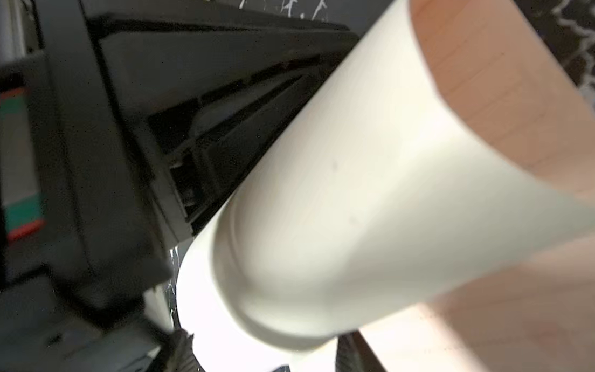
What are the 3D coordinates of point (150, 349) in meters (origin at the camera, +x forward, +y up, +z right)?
(0.083, -0.033, -0.033)

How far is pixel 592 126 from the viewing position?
0.256 feet

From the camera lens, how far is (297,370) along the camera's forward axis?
167mm

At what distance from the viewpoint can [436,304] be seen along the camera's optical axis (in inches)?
4.33

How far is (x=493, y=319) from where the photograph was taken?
0.324ft

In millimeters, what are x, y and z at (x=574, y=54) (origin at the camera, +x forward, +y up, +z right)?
(79, 26, 58)

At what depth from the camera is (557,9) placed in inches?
3.13

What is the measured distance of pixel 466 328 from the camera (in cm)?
10.4

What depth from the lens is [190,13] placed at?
0.245 feet

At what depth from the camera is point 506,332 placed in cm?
9.7

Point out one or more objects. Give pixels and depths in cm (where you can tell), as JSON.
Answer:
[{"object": "peach envelope", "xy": [575, 314], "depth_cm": 8.6}, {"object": "cream letter paper", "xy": [379, 174]}]
